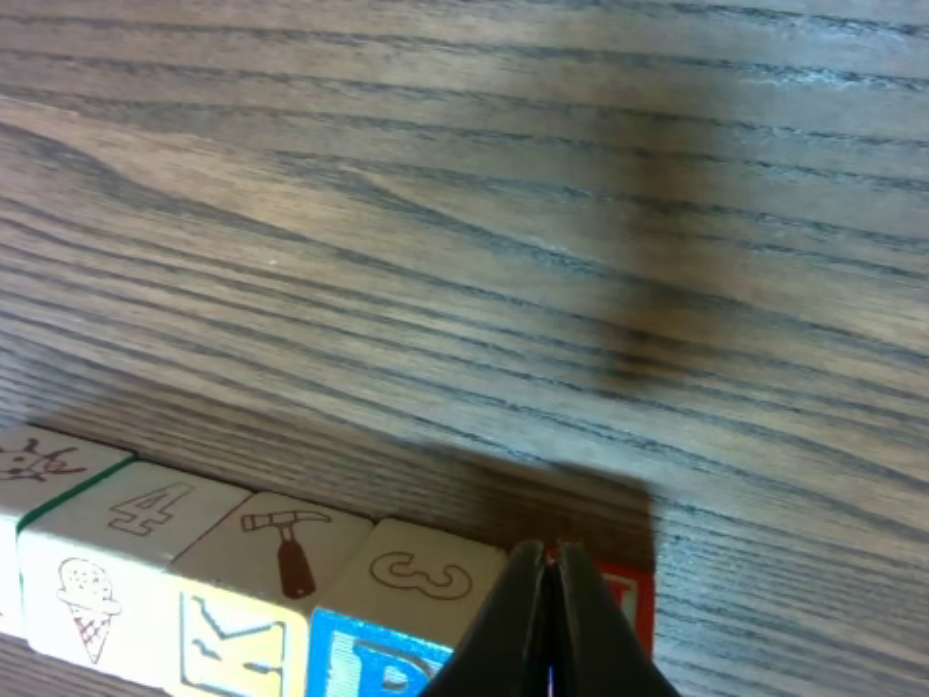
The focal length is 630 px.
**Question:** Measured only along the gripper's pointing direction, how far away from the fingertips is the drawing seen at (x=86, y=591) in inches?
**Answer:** 0.6

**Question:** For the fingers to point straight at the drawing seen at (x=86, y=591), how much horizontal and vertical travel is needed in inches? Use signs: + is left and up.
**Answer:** [+3.4, -0.8]

